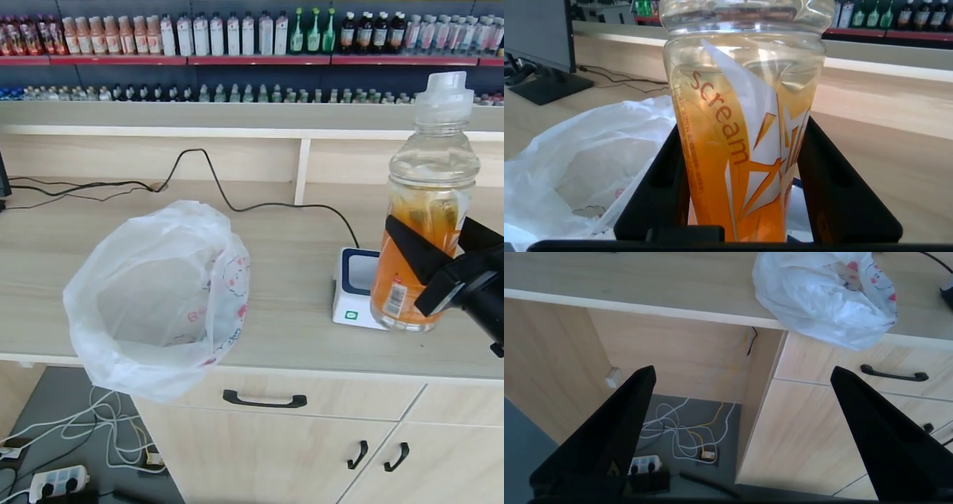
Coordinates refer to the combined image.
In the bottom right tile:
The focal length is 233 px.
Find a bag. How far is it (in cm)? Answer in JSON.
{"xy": [827, 294], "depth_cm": 32.0}
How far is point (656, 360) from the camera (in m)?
1.17
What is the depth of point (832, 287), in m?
0.32
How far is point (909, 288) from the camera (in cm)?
49.4
